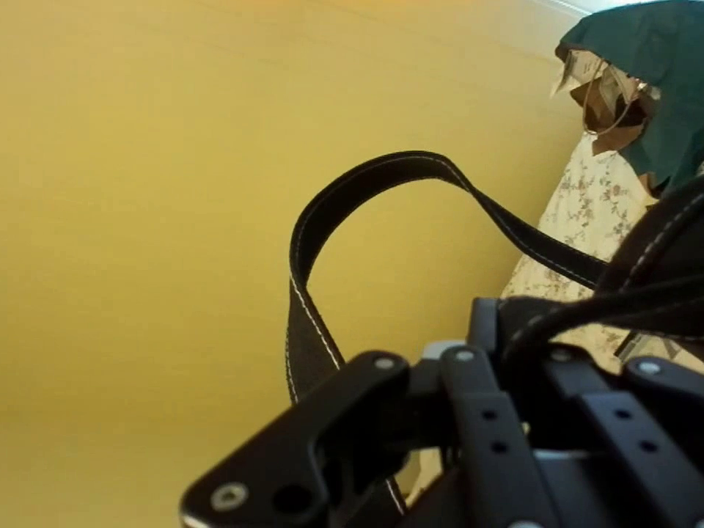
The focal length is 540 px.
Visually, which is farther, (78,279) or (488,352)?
(78,279)

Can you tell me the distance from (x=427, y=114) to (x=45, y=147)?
0.905 meters

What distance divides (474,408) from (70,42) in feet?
4.391

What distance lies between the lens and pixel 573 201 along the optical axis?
4.325 feet

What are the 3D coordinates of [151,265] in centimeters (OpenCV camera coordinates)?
(-55.3, 0.3, 155.0)

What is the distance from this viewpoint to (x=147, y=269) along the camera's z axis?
1.555 meters

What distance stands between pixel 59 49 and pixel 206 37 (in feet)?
0.989

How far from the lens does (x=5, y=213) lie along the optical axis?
141.6 cm

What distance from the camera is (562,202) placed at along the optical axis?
1.365 metres

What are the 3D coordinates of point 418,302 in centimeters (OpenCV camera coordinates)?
(21.0, 12.1, 167.6)

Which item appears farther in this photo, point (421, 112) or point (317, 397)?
point (421, 112)

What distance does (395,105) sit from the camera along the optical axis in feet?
4.375

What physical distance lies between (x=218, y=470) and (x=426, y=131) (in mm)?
1358

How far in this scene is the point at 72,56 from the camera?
3.947 feet

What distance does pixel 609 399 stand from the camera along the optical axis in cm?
9.8

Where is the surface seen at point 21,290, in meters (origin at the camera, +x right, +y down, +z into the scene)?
(-0.905, 0.074, 1.567)

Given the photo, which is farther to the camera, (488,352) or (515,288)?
(515,288)

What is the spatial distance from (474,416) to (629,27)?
29.32 inches

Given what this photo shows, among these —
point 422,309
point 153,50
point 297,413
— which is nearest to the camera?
point 297,413

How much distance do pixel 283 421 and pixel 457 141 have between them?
1.379m

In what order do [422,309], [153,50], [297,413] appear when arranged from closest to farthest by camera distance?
[297,413]
[153,50]
[422,309]

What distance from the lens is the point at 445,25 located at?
1235mm

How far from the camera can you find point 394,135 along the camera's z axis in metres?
1.381
